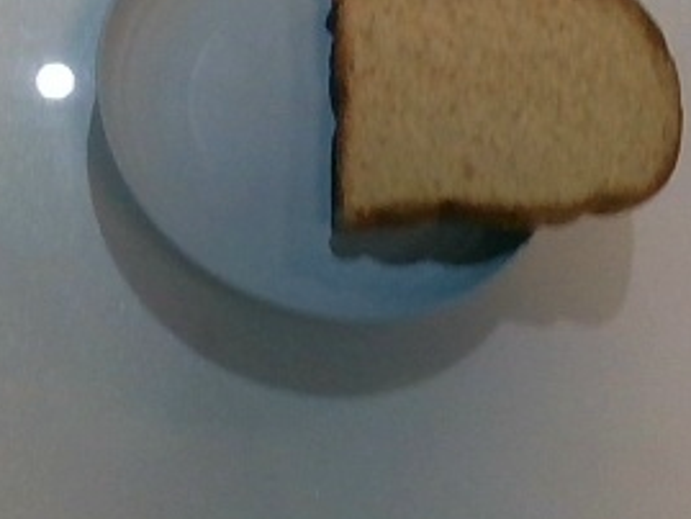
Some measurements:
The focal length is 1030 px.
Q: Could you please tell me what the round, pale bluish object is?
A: It is a plate.
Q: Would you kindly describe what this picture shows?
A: A slice of bread with a brown crust sits on a pale bluish plate, hanging over its edge above a light, smooth surface.
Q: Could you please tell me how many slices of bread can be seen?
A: One slice
Q: From the camera, how far is the bread seen at (502, 101)? Answer in centimeters. No need to be exact.
A: around 41 cm
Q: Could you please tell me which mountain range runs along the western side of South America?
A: The Andes
Q: Is the separation between the spot at (134, 337) and the camera under 20 cm?
A: no
